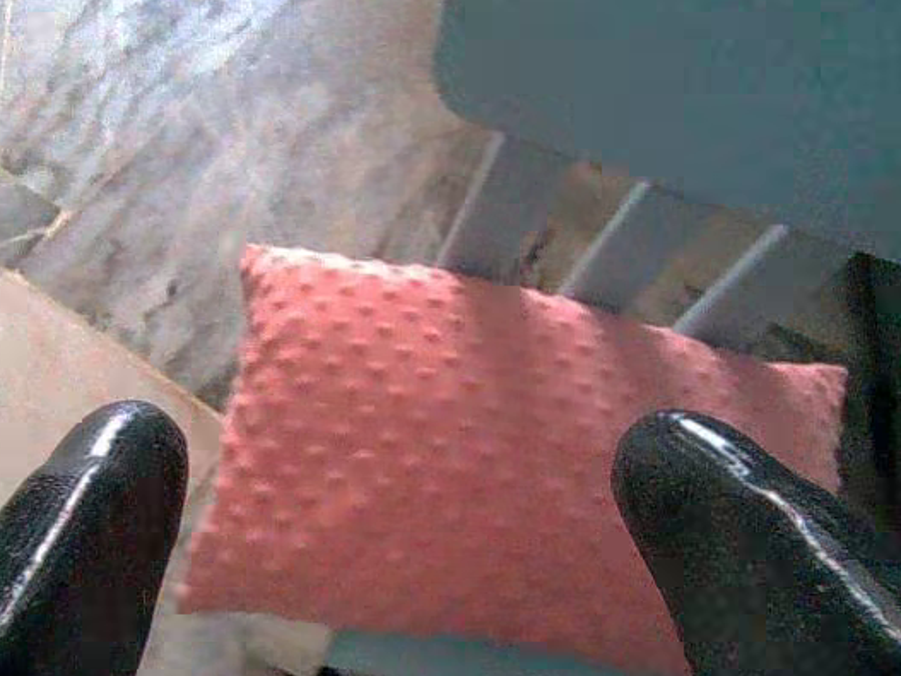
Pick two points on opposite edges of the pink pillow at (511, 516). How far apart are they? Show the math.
Real size ≈ 21.3 cm
Edges: (494, 641), (542, 295)
Size in the image = √((542 - 494)² + (641 - 295)²) = 349 px
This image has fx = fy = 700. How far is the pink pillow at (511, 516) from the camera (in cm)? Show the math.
Distance from the camera = focal length × real size / size in the image = 700 × 21.3 / 349 = 42.7 cm
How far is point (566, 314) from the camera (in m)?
0.44
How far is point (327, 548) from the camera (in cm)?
39.1
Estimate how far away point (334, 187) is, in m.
0.87
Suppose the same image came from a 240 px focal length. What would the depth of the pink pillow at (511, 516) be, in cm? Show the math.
Distance from the camera = focal length × real size / size in the image = 240 × 21.3 / 349 = 14.6 cm
